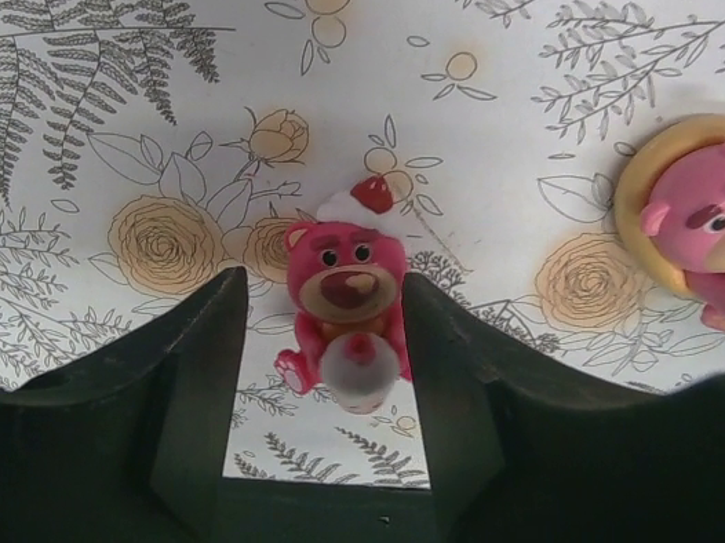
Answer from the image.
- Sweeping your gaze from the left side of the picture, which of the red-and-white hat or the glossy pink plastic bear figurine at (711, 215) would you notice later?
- the glossy pink plastic bear figurine
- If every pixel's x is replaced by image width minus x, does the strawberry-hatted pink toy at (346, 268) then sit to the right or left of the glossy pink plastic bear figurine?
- right
